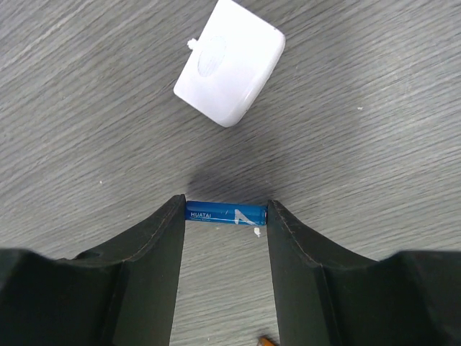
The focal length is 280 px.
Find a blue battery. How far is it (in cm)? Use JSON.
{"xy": [215, 214], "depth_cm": 14.2}
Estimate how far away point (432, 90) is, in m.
0.121
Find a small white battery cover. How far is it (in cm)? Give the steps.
Pixel: (229, 61)
Endpoints: (196, 108), (257, 17)
Size in the image = √((257 − 196)² + (108 − 17)²) = 110 px
True size ≈ 4.8 cm
Distance = focal length × true size / size in the image = 280 × 4.8 / 110 = 12.2 cm
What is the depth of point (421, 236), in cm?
14.2
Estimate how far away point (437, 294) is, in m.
0.032
